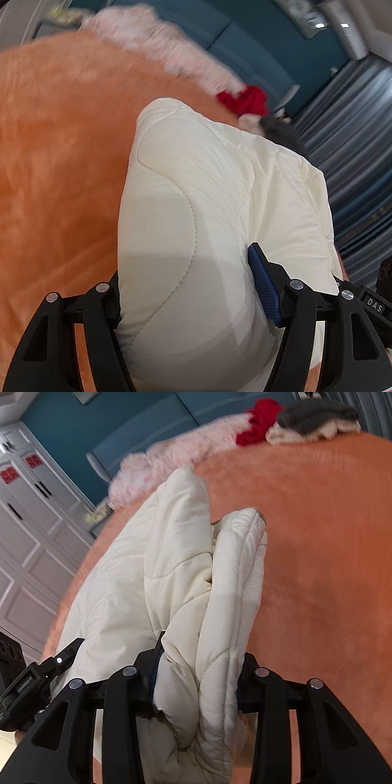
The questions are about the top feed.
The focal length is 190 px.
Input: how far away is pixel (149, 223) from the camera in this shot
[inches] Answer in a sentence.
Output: From where the picture was taken, pixel (149, 223) is about 3.4 in away.
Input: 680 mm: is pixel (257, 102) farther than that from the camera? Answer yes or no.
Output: Yes
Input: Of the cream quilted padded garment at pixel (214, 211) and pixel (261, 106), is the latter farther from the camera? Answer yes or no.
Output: Yes
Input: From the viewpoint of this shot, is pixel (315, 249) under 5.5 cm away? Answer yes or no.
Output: No
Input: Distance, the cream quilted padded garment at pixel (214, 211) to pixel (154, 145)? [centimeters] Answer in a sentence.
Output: The segment joining the cream quilted padded garment at pixel (214, 211) and pixel (154, 145) has a length of 5.8 cm.
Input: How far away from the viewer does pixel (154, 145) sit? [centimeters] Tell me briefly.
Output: The range from the camera to pixel (154, 145) is 11.5 cm.
